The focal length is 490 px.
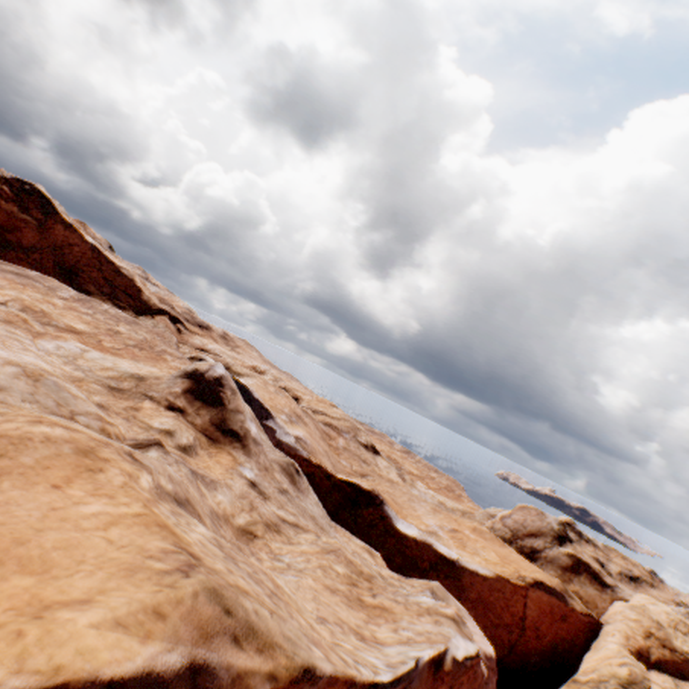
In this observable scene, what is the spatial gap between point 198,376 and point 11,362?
9629 mm

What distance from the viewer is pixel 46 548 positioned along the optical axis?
639cm

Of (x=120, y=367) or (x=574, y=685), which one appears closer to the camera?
(x=120, y=367)

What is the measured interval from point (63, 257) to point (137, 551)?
44076 mm

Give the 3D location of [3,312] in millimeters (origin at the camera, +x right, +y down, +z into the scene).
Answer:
(-17464, -1615, 23020)

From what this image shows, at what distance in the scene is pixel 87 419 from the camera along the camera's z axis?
46.5 feet

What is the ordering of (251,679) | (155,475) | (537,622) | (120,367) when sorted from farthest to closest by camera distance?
(537,622) > (120,367) > (155,475) > (251,679)

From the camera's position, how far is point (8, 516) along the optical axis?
260 inches

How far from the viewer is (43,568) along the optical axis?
19.9 feet

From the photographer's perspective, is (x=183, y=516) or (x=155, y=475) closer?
(x=183, y=516)

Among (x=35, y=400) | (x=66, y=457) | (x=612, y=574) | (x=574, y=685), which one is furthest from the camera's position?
(x=612, y=574)

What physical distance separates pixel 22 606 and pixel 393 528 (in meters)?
25.9

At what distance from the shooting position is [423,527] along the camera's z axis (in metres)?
32.4

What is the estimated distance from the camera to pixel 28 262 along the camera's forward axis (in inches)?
1594

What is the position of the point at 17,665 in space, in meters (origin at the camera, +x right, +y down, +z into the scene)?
(-3.10, 3.02, 4.51)

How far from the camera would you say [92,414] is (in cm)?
1450

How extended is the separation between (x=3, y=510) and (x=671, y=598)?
223ft

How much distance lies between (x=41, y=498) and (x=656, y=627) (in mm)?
37237

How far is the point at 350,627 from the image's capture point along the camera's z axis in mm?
11909

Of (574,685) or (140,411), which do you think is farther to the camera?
(574,685)

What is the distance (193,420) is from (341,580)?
949 cm

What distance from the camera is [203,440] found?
20.2 metres

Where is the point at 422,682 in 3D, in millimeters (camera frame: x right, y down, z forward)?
(1560, 7137, 11222)
